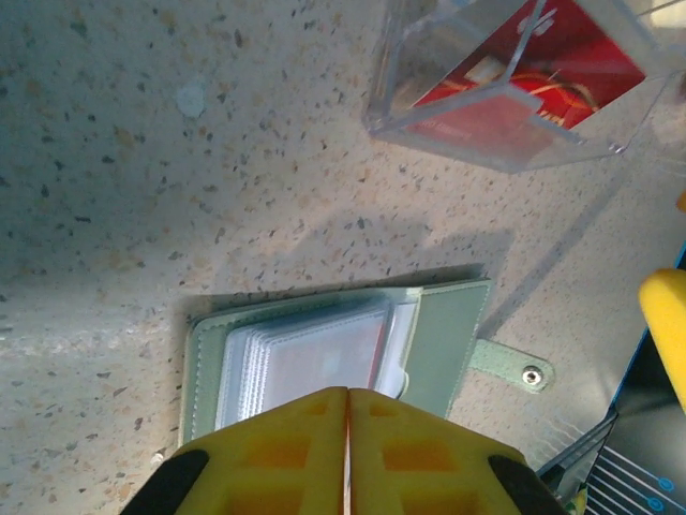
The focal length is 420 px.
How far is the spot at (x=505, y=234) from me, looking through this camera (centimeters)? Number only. 22.6
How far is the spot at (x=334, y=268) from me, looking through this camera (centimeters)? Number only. 15.4
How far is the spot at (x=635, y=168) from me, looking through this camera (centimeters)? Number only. 32.0
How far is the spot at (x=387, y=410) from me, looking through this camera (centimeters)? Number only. 7.8
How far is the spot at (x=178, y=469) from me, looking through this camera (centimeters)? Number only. 5.9
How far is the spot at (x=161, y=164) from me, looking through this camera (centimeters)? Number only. 10.4
